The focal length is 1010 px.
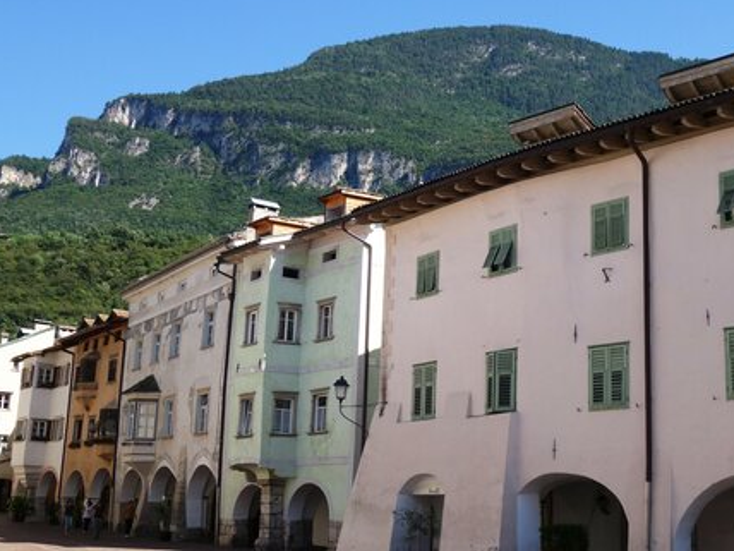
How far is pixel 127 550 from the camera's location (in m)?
35.4

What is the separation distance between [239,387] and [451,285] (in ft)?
44.2

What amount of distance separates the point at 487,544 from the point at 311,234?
15.7 metres

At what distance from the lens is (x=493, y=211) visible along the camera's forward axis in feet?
81.9

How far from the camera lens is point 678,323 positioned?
64.8 ft

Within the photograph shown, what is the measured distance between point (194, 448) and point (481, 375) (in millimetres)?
19489

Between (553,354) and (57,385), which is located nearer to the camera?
(553,354)

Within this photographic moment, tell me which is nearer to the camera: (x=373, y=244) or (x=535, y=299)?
(x=535, y=299)

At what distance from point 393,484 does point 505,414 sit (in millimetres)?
4215

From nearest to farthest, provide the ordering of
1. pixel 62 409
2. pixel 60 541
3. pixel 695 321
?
pixel 695 321 → pixel 60 541 → pixel 62 409

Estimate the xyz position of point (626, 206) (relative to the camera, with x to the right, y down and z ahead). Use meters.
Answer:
(5.60, -1.49, 21.44)

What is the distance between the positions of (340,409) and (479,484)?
9.07m

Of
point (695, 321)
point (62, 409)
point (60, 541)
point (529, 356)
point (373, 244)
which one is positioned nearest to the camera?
point (695, 321)

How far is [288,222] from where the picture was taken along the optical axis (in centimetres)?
3776

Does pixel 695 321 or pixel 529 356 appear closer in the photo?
pixel 695 321

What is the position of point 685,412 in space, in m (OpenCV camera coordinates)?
(6.20, 2.67, 19.17)

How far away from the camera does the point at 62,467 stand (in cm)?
5565

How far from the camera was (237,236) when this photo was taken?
41.0m

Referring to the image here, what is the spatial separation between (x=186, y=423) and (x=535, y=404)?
22595 mm

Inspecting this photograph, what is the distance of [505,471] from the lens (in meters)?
22.3

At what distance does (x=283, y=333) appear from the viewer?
35977 millimetres

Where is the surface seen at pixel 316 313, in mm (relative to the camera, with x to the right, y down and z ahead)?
(-1719, 1307, 35218)

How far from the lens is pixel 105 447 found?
49.5 metres
